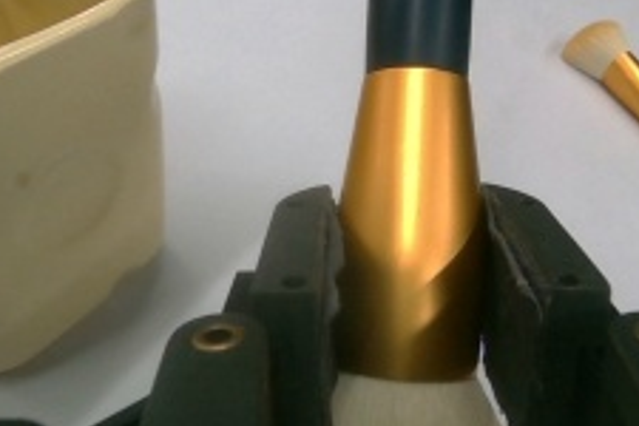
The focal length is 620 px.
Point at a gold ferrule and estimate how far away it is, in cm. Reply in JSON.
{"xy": [407, 328], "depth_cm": 7.7}
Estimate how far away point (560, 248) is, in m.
0.08
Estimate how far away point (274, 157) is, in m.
0.26
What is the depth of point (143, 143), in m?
0.17
